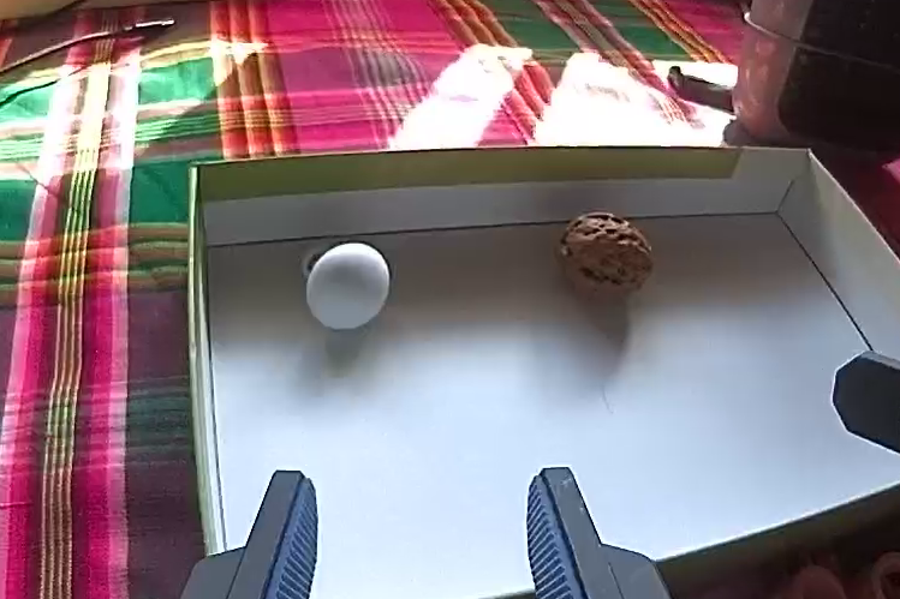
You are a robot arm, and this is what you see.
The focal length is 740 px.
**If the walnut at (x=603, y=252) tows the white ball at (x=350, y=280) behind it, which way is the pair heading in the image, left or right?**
right

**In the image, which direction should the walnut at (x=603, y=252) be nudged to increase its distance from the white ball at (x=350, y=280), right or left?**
right

